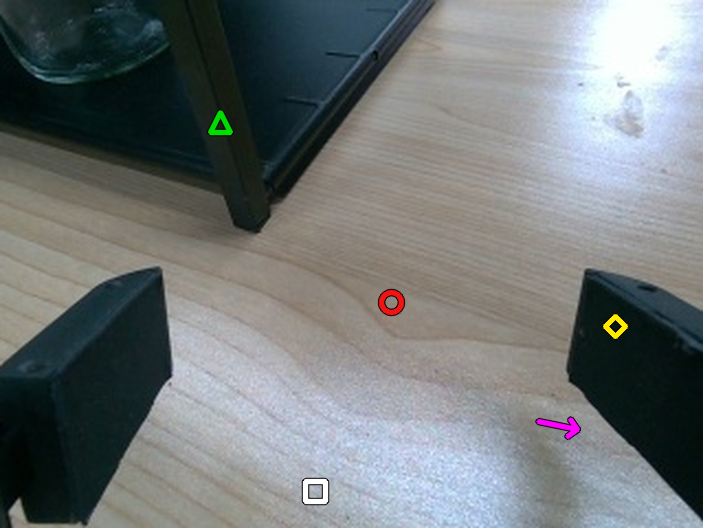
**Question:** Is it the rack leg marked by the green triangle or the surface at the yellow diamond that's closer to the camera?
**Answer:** surface at the yellow diamond

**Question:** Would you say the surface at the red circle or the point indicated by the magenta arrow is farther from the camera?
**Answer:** surface at the red circle

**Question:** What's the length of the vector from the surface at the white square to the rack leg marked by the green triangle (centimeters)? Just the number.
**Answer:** 9.8

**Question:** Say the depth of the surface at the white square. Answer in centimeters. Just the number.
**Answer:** 11.0

